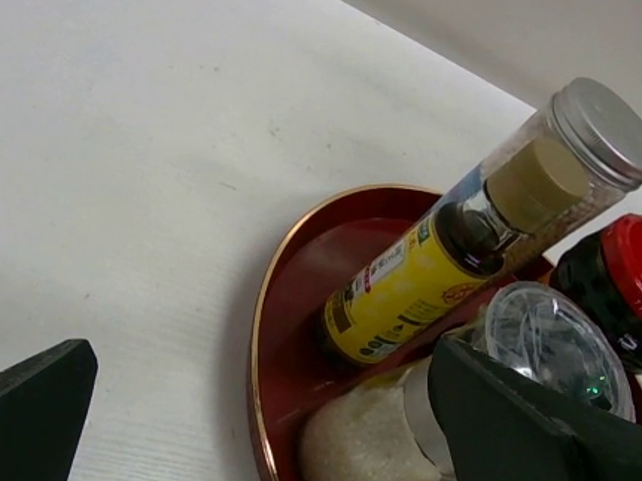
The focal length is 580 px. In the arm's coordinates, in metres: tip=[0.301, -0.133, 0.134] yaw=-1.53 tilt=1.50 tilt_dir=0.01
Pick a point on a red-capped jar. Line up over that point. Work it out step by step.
Red-capped jar: at (633, 276)
Where the gripper would land: (126, 479)
Gap right in the image ≈ 0.156 m
Gap up in the image ≈ 0.067 m
Image right, in the arm's axes = (cos(yaw), sin(yaw)) = (cos(-1.53), sin(-1.53)) = (0.041, -0.999)
Image up, in the arm's axes = (-sin(yaw), cos(yaw)) = (0.999, 0.041)
Move = gap right × image right + gap up × image up = 0.156 × (0.041, -0.999) + 0.067 × (0.999, 0.041) = (0.073, -0.153) m
Target = tip + move = (0.301, -0.133) + (0.073, -0.153) = (0.374, -0.286) m
Distance to move = √(0.073² + (-0.153)²) = 0.170 m
Lined up already (within 0.02 m)? 0.170 ≥ 0.02, so no
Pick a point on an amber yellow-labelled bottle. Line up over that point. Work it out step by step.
Amber yellow-labelled bottle: at (450, 253)
Where the gripper would land: (126, 479)
Gap right in the image ≈ 0.089 m
Gap up in the image ≈ 0.074 m
Image right, in the arm's axes = (cos(yaw), sin(yaw)) = (cos(-1.53), sin(-1.53)) = (0.041, -0.999)
Image up, in the arm's axes = (-sin(yaw), cos(yaw)) = (0.999, 0.041)
Move = gap right × image right + gap up × image up = 0.089 × (0.041, -0.999) + 0.074 × (0.999, 0.041) = (0.078, -0.086) m
Target = tip + move = (0.301, -0.133) + (0.078, -0.086) = (0.379, -0.219) m
Distance to move = √(0.078² + (-0.086)²) = 0.116 m
Lined up already (within 0.02 m)? 0.116 ≥ 0.02, so no
